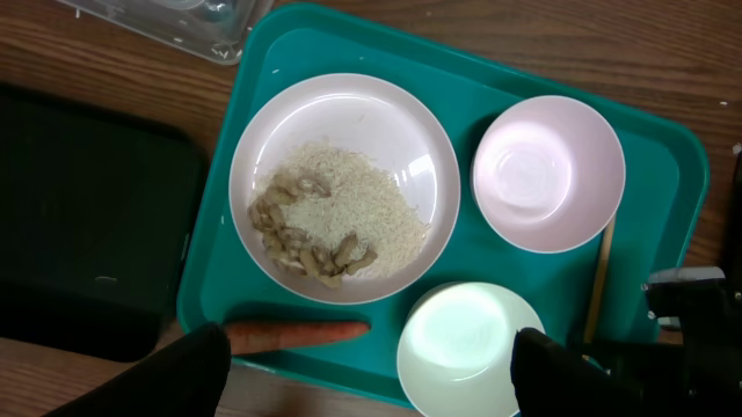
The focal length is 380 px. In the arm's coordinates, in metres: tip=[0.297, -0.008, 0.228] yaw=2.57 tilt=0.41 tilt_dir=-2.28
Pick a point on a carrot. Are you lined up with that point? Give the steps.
Carrot: pixel (256, 336)
Going straight down, the gripper lands at: (354, 238)
Offset right in the picture ≈ -0.078 m
Offset up in the picture ≈ -0.079 m
Picture right, in the arm's axes = (cos(yaw), sin(yaw)) = (cos(2.57), sin(2.57)) = (-0.841, 0.541)
Picture up, in the arm's axes = (-sin(yaw), cos(yaw)) = (-0.541, -0.841)
Move = offset right × picture right + offset up × picture up = -0.078 × (-0.841, 0.541) + (-0.079) × (-0.541, -0.841) = (0.108, 0.024) m
Goal = tip + move = (0.297, -0.008) + (0.108, 0.024) = (0.405, 0.016) m
Length of the move = √(0.108² + 0.024²) = 0.111 m
Lined up (within 0.02 m)? 0.111 ≥ 0.02, so no
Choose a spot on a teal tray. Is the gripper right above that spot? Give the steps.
Teal tray: pixel (310, 41)
Going straight down, the gripper lands at: (354, 238)
Offset right in the picture ≈ -0.039 m
Offset up in the picture ≈ 0.163 m
Picture right, in the arm's axes = (cos(yaw), sin(yaw)) = (cos(2.57), sin(2.57)) = (-0.841, 0.541)
Picture up, in the arm's axes = (-sin(yaw), cos(yaw)) = (-0.541, -0.841)
Move = offset right × picture right + offset up × picture up = -0.039 × (-0.841, 0.541) + 0.163 × (-0.541, -0.841) = (-0.055, -0.158) m
Goal = tip + move = (0.297, -0.008) + (-0.055, -0.158) = (0.242, -0.166) m
Length of the move = √((-0.055)² + (-0.158)²) = 0.167 m
Lined up (within 0.02 m)? 0.167 ≥ 0.02, so no
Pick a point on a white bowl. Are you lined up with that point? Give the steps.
White bowl: pixel (550, 166)
Going straight down, the gripper lands at: (354, 238)
Offset right in the picture ≈ 0.169 m
Offset up in the picture ≈ 0.063 m
Picture right, in the arm's axes = (cos(yaw), sin(yaw)) = (cos(2.57), sin(2.57)) = (-0.841, 0.541)
Picture up, in the arm's axes = (-sin(yaw), cos(yaw)) = (-0.541, -0.841)
Move = offset right × picture right + offset up × picture up = 0.169 × (-0.841, 0.541) + 0.063 × (-0.541, -0.841) = (-0.176, 0.038) m
Goal = tip + move = (0.297, -0.008) + (-0.176, 0.038) = (0.121, 0.030) m
Length of the move = √((-0.176)² + 0.038²) = 0.180 m
Lined up (within 0.02 m)? 0.180 ≥ 0.02, so no
